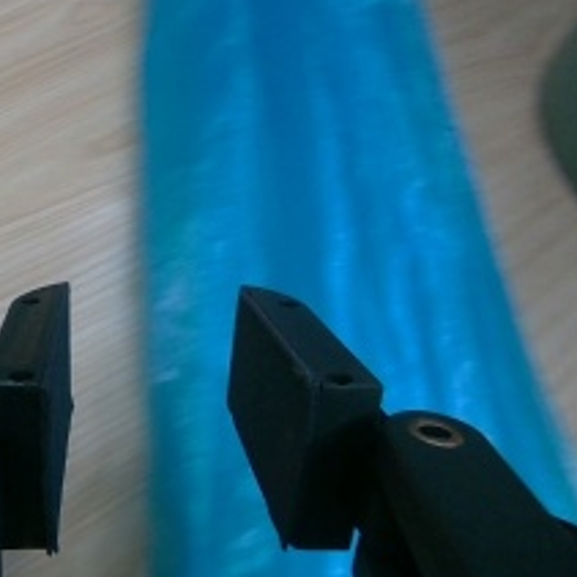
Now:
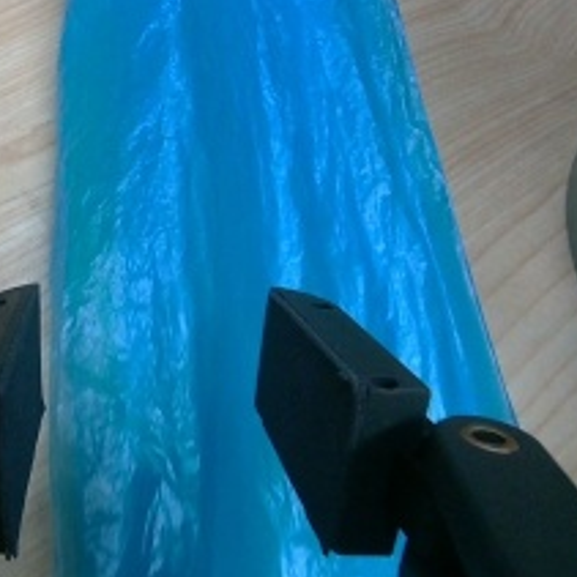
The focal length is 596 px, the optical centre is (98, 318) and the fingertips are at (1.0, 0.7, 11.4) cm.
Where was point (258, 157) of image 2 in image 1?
[311, 148]
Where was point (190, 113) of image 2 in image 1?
[254, 110]
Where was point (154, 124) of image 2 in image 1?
[224, 120]
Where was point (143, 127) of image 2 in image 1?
[212, 124]
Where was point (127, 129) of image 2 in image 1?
[198, 127]
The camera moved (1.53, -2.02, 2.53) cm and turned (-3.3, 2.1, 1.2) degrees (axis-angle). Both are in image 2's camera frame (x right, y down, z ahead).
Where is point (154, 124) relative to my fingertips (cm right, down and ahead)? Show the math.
Match in image 1: (224, 120)
Lens distortion: small
With the camera's turn undone = (224, 120) rotated by (3.3, -2.1, -1.2) degrees = (199, 80)
Parallax in x = 199 - 154 = 45 px
Pixels from centre = 199 - 98 = 101 px
Depth = (focal length * move right - pixels from centre * move ahead) / parallax = (596 * 1.53 - 101 * 2.53) / 45 = (911.88 - 255.53) / 45 = 656.35 / 45 = 14.6 cm
Right of the camera = (x - centre x) * depth / focal length = (154 - 98) * 14.6 / 596 = 1.4 cm
Down from the camera = (y - centre y) * depth / focal length = (124 - 318) * 14.6 / 596 = -4.8 cm
Offset = (right, down, depth) - fingertips = (1.4, -4.8, 14.6) - (1.0, 0.7, 11.4) = (0.4, -5.5, 3.2) cm
Between the fingers? no
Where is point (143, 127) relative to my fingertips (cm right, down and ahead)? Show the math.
Match in image 1: (212, 124)
Lens distortion: small
With the camera's turn undone = (212, 124) rotated by (3.3, -2.1, -1.2) degrees = (187, 84)
Parallax in x = 187 - 143 = 44 px
Pixels from centre = 187 - 98 = 89 px
Depth = (focal length * move right - pixels from centre * move ahead) / parallax = (596 * 1.53 - 89 * 2.53) / 44 = (911.88 - 225.17) / 44 = 686.71 / 44 = 15.6 cm
Right of the camera = (x - centre x) * depth / focal length = (143 - 98) * 15.6 / 596 = 1.2 cm
Down from the camera = (y - centre y) * depth / focal length = (127 - 318) * 15.6 / 596 = -5.0 cm
Offset = (right, down, depth) - fingertips = (1.2, -5.0, 15.6) - (1.0, 0.7, 11.4) = (0.2, -5.7, 4.2) cm
Between the fingers? no
